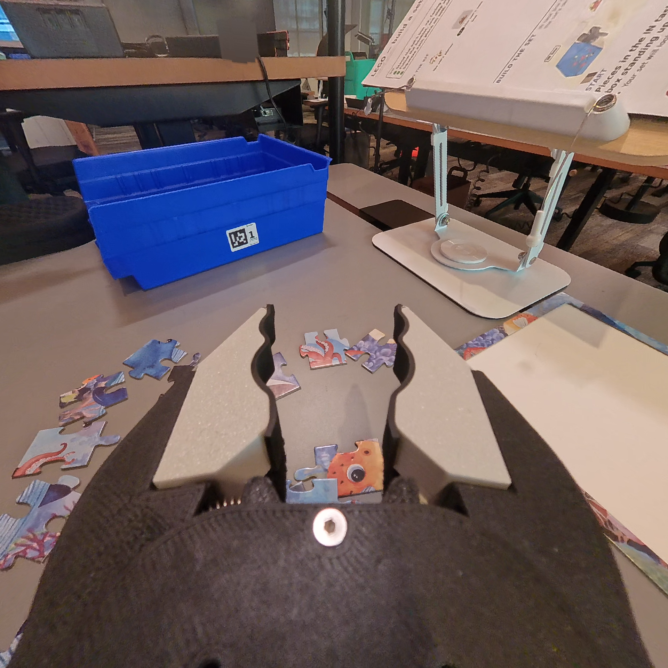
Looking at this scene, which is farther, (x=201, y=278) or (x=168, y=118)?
(x=168, y=118)

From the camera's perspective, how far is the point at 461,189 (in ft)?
6.956

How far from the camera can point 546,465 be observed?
0.064 m

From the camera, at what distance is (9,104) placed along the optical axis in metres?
0.428

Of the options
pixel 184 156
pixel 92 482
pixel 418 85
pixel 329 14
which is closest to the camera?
pixel 92 482

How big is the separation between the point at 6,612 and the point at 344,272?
364 mm

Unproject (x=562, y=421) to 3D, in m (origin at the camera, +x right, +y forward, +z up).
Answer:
(0.175, 0.215, -0.067)

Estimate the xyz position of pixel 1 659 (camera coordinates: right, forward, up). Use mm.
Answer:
(-156, 132, -153)

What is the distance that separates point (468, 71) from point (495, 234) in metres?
0.225

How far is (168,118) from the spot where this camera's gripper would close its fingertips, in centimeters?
63.4

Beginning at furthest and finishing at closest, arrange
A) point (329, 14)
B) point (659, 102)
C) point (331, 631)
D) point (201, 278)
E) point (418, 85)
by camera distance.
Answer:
point (329, 14) > point (201, 278) > point (418, 85) > point (659, 102) > point (331, 631)

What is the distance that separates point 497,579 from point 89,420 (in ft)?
0.918

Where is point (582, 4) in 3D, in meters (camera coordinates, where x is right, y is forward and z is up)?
(0.200, 0.226, 0.265)

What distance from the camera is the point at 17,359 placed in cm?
26.4

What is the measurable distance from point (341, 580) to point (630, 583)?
21.2 cm

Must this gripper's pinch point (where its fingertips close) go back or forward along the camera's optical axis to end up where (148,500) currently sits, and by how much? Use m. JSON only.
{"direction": "back", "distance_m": 0.096}

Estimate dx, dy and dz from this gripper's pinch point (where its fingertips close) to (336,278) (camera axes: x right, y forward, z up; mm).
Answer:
(2, 204, 55)

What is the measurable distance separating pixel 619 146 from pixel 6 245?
0.663 m

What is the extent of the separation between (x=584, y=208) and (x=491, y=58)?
5.568 ft

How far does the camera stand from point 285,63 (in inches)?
21.56

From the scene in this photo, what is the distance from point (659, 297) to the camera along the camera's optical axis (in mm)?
323

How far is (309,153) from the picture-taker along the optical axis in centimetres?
40.1

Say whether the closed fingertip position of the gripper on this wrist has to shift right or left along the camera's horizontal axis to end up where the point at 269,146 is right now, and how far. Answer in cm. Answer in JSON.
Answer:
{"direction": "left", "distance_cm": 11.1}

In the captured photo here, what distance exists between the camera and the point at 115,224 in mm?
276

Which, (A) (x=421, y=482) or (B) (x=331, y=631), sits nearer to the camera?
(B) (x=331, y=631)

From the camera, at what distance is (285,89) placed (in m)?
0.597

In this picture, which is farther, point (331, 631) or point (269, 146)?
point (269, 146)
